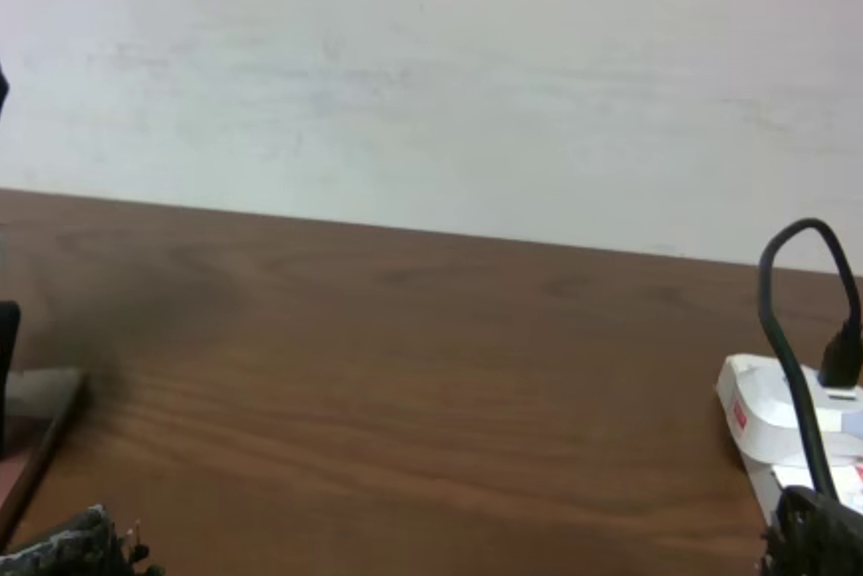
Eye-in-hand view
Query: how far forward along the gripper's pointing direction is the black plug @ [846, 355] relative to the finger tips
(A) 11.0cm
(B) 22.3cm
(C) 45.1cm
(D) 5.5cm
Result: (B)
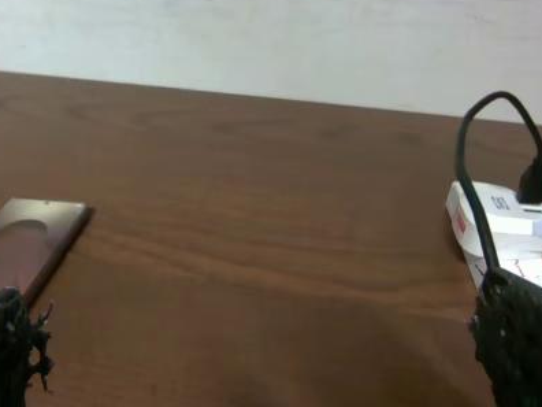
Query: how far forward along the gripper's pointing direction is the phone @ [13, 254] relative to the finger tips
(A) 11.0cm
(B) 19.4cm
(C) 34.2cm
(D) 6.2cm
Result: (B)
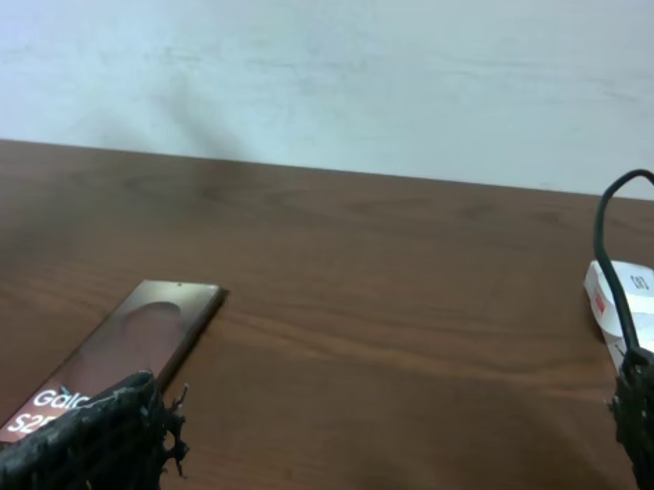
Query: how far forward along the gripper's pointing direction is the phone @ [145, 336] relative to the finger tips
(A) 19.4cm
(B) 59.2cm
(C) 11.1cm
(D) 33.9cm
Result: (A)
